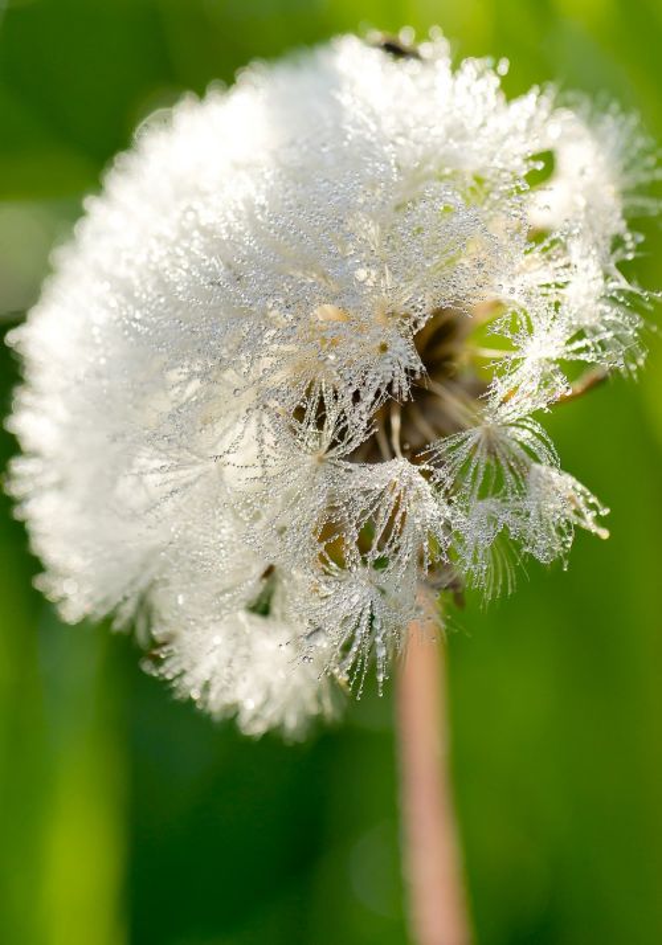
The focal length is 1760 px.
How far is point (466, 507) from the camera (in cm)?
9.5
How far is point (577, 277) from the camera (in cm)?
9.9
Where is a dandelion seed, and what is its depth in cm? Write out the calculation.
Position in the image: (323, 367)
Opposite edges: (127, 621), (535, 91)
Size in the image = √((535 - 127)² + (621 - 91)²) = 669 px
Actual size ≈ 3.8 cm
Depth = focal length · actual size / size in the image = 1760 · 3.8 / 669 = 10.0 cm
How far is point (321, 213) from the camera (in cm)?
9.7
